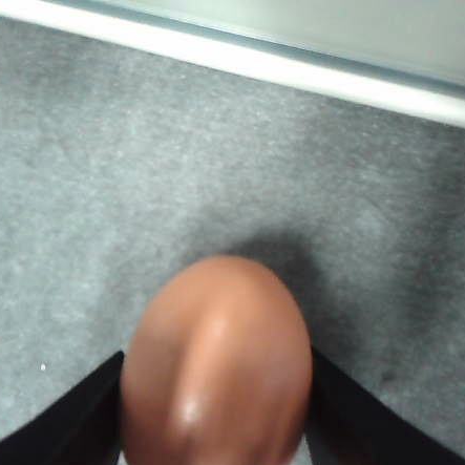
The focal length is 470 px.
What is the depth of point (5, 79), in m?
0.149
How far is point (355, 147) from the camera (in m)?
0.130
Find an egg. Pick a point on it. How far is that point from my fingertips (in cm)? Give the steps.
Where the fingertips would meet: pixel (215, 364), depth ≈ 12.3 cm
Egg: pixel (216, 377), depth ≈ 8.5 cm
Forward = object depth - fingertip depth = 8.5 - 12.3 = -3.8 cm
Right of the fingertips ≈ 0.0 cm
Down from the fingertips ≈ -0.7 cm
Straight-line distance = √(forward² + right² + down²) = √((-3.8)² + 0.0² + (-0.7)²) = 3.9 cm
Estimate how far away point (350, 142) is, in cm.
13.0
